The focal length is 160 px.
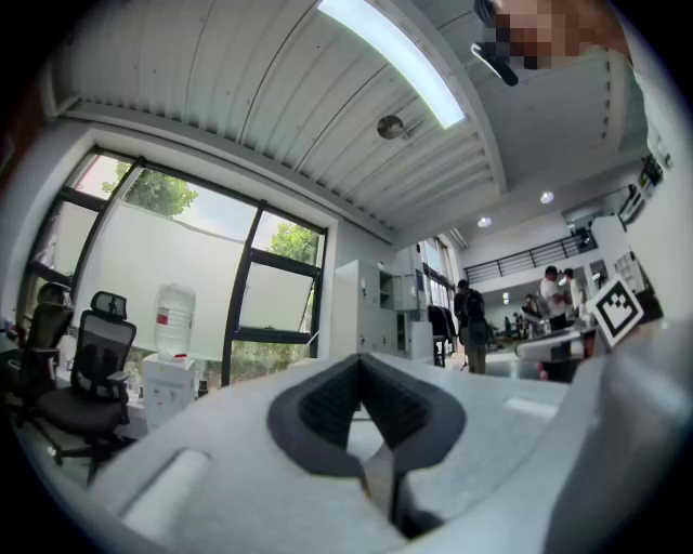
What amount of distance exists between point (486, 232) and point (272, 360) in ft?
27.282

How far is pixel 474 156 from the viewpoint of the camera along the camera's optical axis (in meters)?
1.311

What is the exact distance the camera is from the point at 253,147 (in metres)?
1.309

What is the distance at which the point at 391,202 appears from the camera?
2.150m

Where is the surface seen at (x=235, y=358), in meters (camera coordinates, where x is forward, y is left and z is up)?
(1.247, 1.124, -0.795)

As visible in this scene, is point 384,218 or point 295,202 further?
point 384,218

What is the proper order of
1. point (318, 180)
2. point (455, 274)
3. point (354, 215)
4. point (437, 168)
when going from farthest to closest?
point (455, 274) → point (354, 215) → point (318, 180) → point (437, 168)

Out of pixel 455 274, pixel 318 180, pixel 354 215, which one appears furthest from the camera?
pixel 455 274

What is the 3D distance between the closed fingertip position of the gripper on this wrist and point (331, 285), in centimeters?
170.7

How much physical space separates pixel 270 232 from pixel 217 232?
23.14 inches

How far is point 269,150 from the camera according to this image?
1380 mm

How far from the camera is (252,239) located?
1559mm

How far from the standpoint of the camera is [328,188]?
1937 mm

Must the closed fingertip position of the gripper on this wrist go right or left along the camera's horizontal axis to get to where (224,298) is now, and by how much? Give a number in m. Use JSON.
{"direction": "left", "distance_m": 1.229}

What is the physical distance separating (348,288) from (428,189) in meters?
1.627

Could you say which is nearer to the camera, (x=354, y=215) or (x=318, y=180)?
(x=318, y=180)

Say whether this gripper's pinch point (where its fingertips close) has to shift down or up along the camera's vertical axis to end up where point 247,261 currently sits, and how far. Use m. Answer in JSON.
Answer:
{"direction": "up", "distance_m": 0.192}

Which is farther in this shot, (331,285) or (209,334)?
(331,285)

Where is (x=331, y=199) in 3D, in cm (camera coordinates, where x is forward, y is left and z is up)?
(195.1, 28.5, 95.6)

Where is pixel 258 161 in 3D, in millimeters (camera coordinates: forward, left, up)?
(1353, 998, 1179)

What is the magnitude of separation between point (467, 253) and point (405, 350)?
22.561 ft

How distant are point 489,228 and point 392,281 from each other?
673.1cm

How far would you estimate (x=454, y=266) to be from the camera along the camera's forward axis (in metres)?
6.017

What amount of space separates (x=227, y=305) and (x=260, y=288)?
39.8cm

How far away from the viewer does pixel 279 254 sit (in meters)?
1.800

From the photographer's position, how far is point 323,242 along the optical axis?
2173mm

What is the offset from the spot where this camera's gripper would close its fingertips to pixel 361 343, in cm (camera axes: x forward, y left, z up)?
(121.6, -4.9, -53.2)
